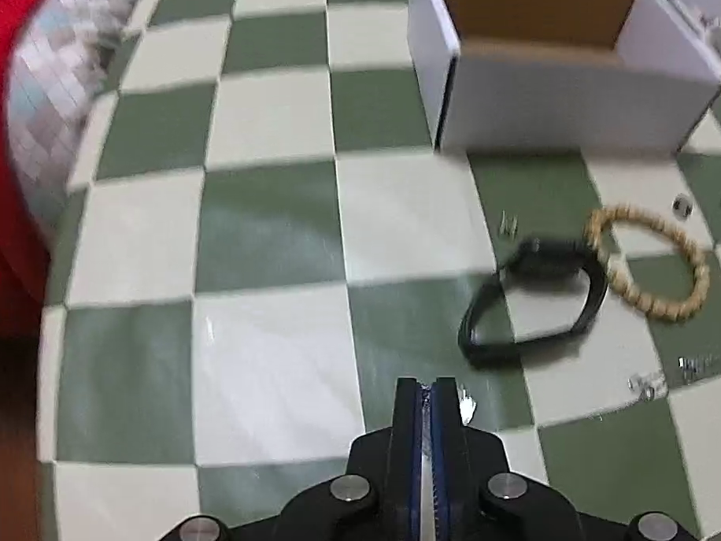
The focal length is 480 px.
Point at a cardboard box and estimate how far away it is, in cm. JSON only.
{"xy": [493, 94], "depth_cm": 23.2}
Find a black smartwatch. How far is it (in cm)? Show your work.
Position in the image: (537, 261)
Edge pixels: (480, 367), (591, 246)
Size in pixels = sqrt((591 - 480)^2 + (367 - 246)^2) = 164 px
True size: about 7.4 cm
Distance from the camera = focal length * true size / size in pixels = 480 * 7.4 / 164 = 21.7 cm
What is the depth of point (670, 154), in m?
0.296
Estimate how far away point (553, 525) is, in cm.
6.4
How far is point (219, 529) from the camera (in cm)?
6.2
